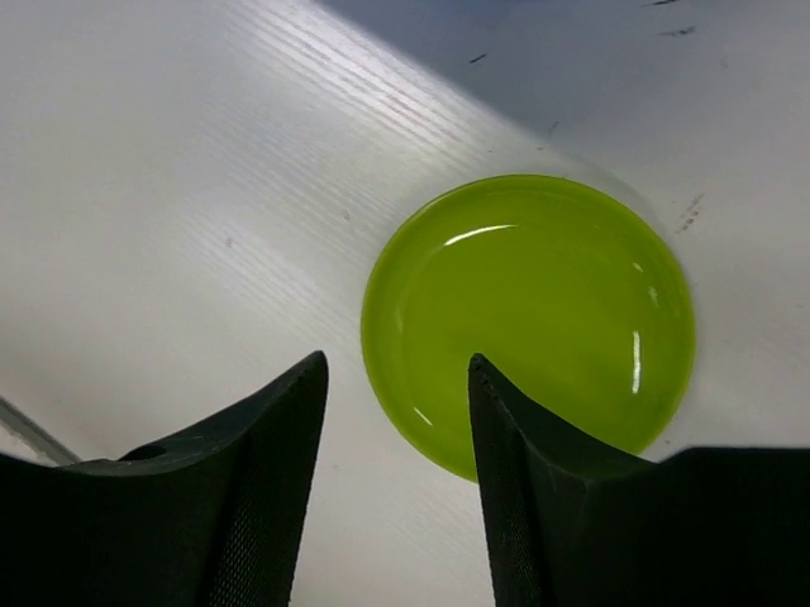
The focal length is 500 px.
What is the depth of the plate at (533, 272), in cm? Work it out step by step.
True size ≈ 15.2 cm
Opposite edges: (362, 347), (689, 294)
Apparent size = √((689 - 362)² + (347 - 294)²) = 331 px
Depth = focal length · true size / apparent size = 500 · 15.2 / 331 = 23.0 cm
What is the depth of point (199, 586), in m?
0.068
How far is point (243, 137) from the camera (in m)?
0.260
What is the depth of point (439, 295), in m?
0.247
